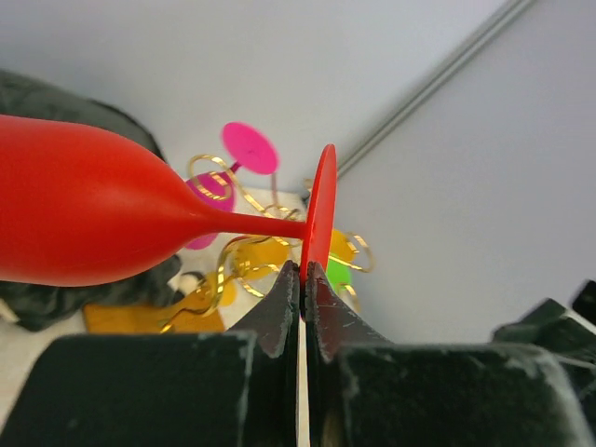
Taking the point at <84, 66> as the reference, the point at <277, 54> is farther away by 0.12 m.
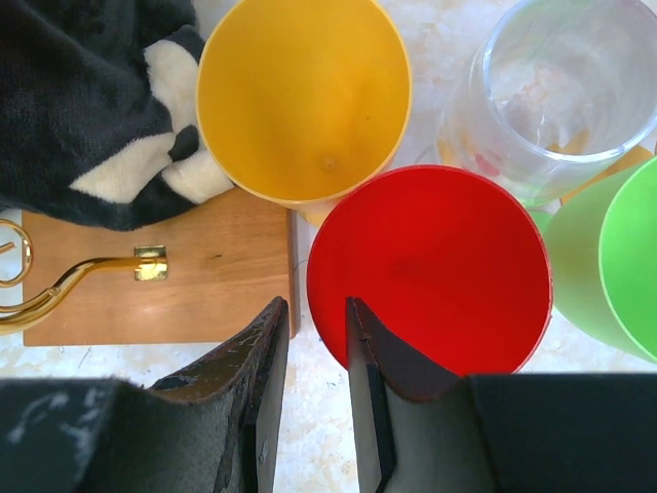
Taking the point at <418, 172> as the reference, the point at <104, 167> is farther away by 0.10 m.
